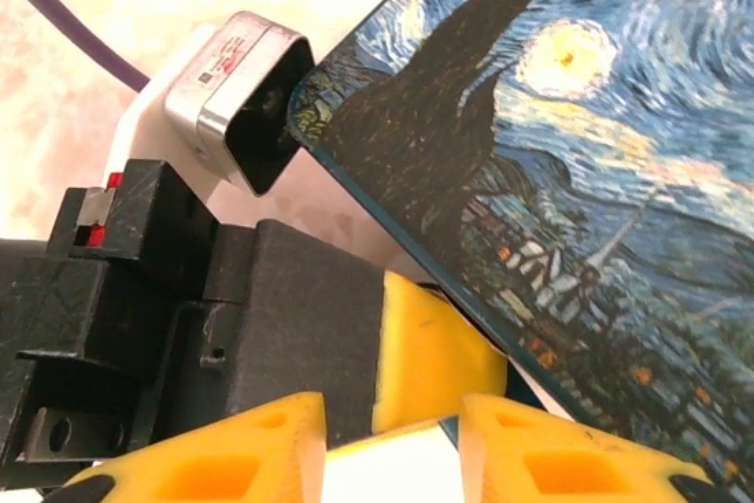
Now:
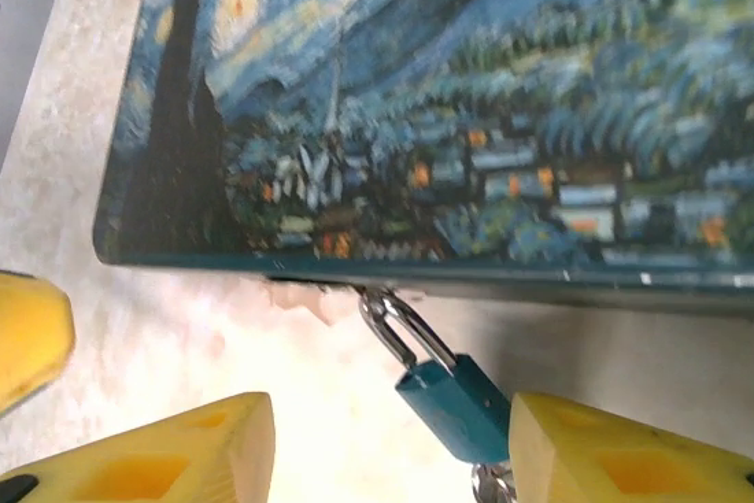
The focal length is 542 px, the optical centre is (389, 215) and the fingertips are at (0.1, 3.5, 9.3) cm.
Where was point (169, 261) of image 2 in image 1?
[368, 205]
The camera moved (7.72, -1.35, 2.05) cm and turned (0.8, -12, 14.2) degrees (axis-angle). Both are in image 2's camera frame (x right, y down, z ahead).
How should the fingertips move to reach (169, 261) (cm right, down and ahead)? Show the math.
Match in image 1: (368, 205)
Lens distortion: small
With the camera's turn undone = (368, 205) rotated by (-0.8, 12, -14.2) degrees = (480, 204)
Shift in x = 480 - 169 = 311 px
Pixels from centre = 480 - 389 = 91 px
Depth = (focal length * move right - pixels from centre * move ahead) / shift = (542 * 7.72 - 91 * 2.05) / 311 = (4184.24 - 186.55) / 311 = 3997.69 / 311 = 12.9 cm
Right of the camera = (x - centre x) * depth / focal length = (169 - 389) * 12.9 / 542 = -5.2 cm
Down from the camera = (y - centre y) * depth / focal length = (261 - 215) * 12.9 / 542 = 1.1 cm
Offset = (right, down, depth) - fingertips = (-5.2, 1.1, 12.9) - (0.1, 3.5, 9.3) = (-5.3, -2.4, 3.6) cm
Between the fingers? no
